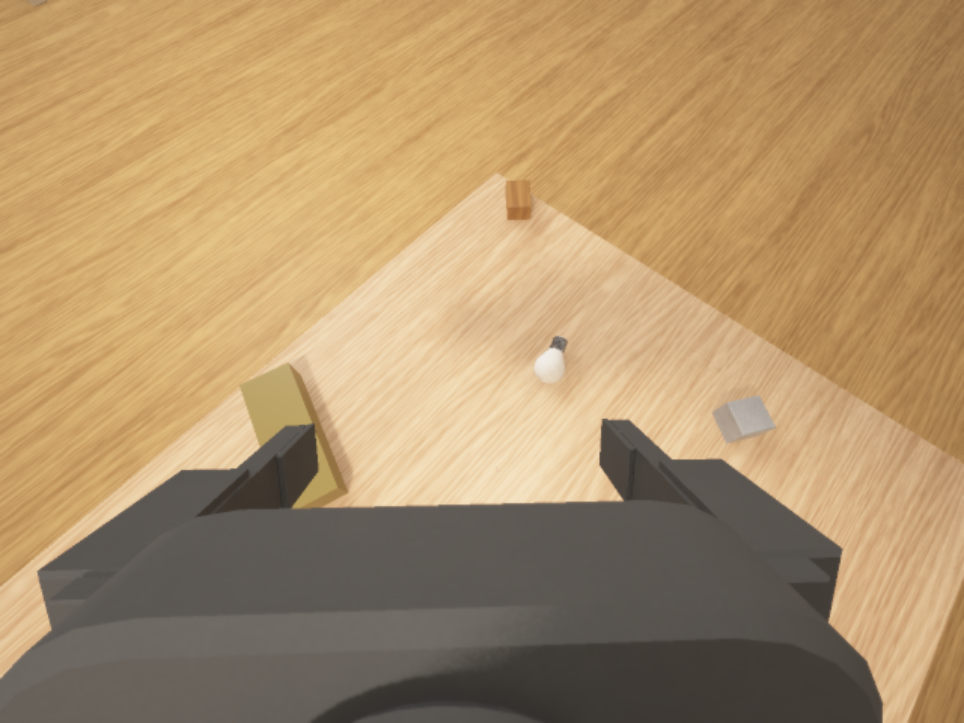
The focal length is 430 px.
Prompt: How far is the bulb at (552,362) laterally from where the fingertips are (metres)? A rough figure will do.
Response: 0.07 metres right.

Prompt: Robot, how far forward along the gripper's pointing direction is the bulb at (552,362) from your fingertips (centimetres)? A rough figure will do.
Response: 20 centimetres.

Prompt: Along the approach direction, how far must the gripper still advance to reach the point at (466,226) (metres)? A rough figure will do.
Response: 0.33 metres.

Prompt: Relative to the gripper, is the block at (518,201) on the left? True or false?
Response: False.

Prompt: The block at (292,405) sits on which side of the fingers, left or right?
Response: Left.

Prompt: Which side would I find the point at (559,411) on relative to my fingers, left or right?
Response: Right.

